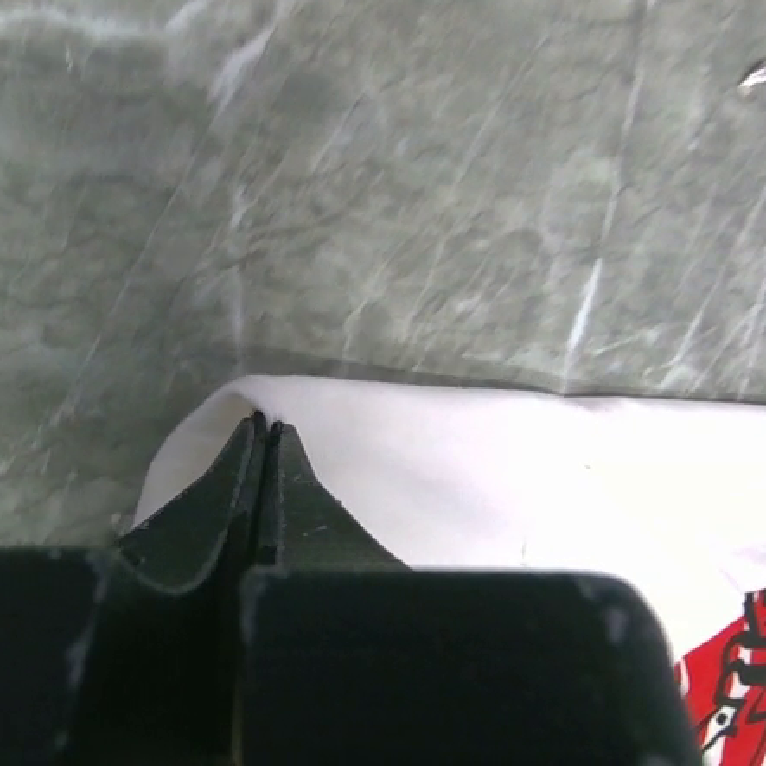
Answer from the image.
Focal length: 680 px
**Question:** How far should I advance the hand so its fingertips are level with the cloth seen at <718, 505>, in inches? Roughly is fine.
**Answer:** Around 2in forward.

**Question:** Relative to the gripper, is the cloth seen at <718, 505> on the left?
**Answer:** no

